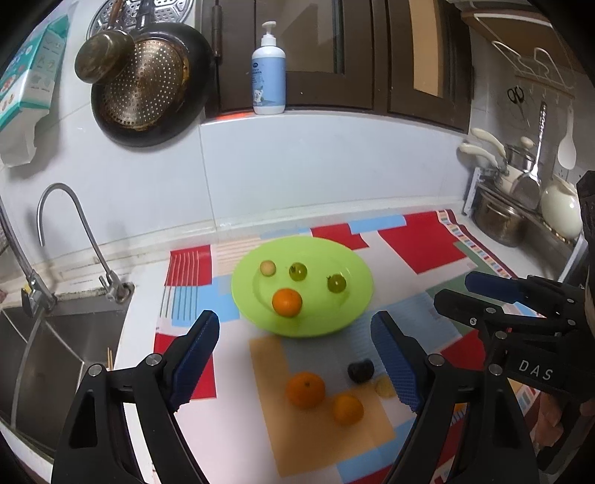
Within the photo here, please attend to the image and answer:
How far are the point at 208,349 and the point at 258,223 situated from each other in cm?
36.2

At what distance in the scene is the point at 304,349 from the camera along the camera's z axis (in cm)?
27.0

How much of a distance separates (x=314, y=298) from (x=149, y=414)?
0.982ft

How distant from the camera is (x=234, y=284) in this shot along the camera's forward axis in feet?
1.109

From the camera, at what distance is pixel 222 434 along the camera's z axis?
176mm

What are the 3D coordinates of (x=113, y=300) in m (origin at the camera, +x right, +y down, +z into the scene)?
(-0.360, 0.095, 0.341)

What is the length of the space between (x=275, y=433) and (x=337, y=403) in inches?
2.87

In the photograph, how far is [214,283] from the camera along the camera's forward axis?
1.201 feet

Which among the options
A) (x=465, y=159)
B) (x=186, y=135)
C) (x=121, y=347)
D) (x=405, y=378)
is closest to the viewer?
(x=405, y=378)

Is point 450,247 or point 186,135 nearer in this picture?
point 186,135

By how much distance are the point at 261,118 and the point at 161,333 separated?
371 mm

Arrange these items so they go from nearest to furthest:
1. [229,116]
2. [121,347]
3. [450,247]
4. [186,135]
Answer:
[121,347]
[186,135]
[229,116]
[450,247]

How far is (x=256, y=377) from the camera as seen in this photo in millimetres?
238

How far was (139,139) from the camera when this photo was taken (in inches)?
10.77

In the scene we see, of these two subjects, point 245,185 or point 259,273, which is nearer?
point 259,273

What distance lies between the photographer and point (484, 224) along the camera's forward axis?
0.489 m

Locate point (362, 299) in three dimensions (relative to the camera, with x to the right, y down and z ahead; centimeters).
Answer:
(9.6, 6.7, 31.3)

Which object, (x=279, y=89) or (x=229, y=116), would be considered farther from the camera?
(x=229, y=116)

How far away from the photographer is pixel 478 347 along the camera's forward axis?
236mm

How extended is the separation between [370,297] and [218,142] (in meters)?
0.348

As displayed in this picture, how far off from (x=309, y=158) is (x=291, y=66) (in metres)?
0.214

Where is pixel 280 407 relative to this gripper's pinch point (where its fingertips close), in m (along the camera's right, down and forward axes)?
(-0.015, 0.133, 0.077)

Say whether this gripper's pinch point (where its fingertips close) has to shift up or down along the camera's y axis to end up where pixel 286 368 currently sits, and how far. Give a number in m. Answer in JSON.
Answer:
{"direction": "down", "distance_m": 0.103}

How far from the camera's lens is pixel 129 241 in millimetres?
388

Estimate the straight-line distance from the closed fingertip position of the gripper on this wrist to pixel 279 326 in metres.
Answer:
0.163

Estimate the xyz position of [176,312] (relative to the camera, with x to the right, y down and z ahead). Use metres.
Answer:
(-0.180, 0.090, 0.305)

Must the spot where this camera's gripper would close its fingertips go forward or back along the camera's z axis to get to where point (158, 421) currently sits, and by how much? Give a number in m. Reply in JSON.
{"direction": "back", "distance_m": 0.087}
